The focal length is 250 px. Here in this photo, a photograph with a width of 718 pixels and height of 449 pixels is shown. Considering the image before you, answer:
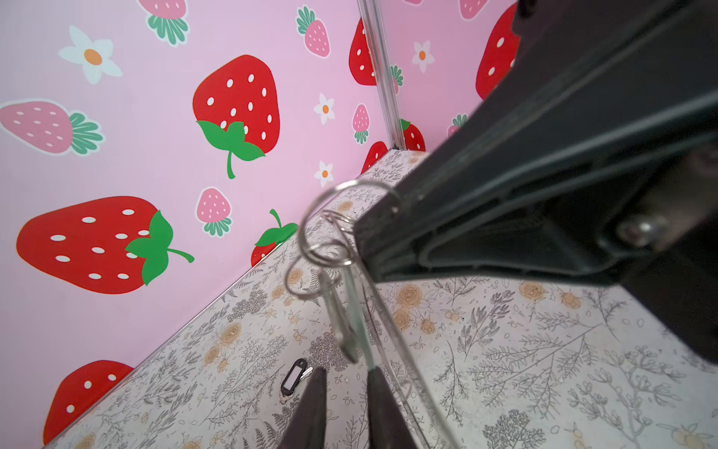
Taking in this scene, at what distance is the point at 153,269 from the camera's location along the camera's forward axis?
48.4cm

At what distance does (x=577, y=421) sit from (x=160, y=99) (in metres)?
0.685

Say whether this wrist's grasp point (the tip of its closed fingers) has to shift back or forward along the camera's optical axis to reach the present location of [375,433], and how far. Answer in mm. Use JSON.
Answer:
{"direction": "back", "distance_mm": 28}

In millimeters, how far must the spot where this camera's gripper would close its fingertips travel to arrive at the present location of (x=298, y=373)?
304

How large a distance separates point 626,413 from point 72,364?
777 mm

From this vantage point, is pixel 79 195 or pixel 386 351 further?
pixel 79 195

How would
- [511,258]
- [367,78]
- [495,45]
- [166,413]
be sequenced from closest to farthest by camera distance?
[511,258] < [166,413] < [495,45] < [367,78]

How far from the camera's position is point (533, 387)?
263mm

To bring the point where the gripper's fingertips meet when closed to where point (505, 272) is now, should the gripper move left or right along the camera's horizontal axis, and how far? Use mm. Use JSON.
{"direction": "right", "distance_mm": 46}

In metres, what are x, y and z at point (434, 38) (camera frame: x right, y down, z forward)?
(0.193, -0.413, 0.562)

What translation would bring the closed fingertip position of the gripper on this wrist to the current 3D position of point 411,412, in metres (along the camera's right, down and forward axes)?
(0.073, 0.136, 0.189)

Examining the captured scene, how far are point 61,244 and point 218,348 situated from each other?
290 mm

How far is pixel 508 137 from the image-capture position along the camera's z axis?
0.050 meters

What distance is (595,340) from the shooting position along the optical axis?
273mm

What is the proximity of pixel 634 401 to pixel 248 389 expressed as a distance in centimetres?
44.2

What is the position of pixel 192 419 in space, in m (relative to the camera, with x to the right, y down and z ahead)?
(-0.230, 0.252, 0.368)

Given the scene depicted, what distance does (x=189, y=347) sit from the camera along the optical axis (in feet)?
1.551

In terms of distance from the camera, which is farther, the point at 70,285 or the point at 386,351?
the point at 70,285

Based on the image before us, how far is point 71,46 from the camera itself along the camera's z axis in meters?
0.353

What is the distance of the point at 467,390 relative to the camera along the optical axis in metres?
0.280

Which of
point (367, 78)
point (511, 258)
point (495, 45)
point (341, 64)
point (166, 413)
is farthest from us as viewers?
point (367, 78)

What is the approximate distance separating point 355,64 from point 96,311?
0.741 metres

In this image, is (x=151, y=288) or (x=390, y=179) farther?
(x=390, y=179)

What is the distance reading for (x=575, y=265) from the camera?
2.86 inches

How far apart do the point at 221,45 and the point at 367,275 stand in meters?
0.570

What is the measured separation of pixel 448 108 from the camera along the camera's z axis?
25.00 inches

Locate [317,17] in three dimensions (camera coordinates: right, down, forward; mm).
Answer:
(-69, -451, 555)
